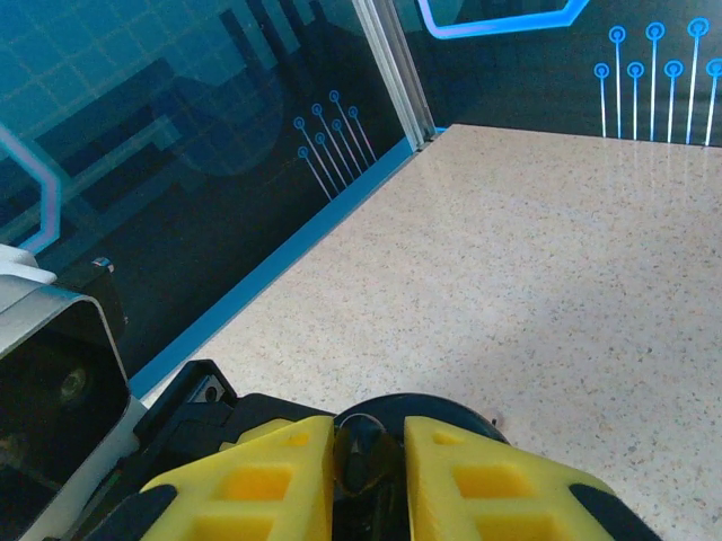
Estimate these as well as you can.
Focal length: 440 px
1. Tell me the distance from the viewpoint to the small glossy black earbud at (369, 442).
About 0.083 m
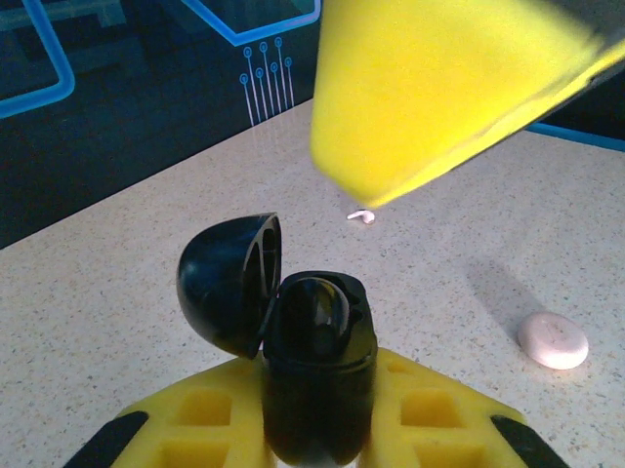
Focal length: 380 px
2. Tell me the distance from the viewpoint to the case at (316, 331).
About 0.059 m
